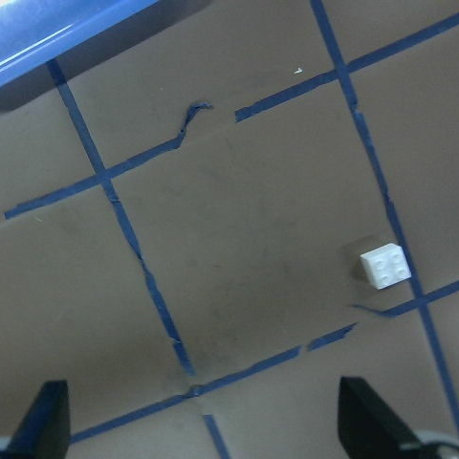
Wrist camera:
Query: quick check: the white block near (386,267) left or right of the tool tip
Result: right
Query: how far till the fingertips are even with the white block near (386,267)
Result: 25.2 cm
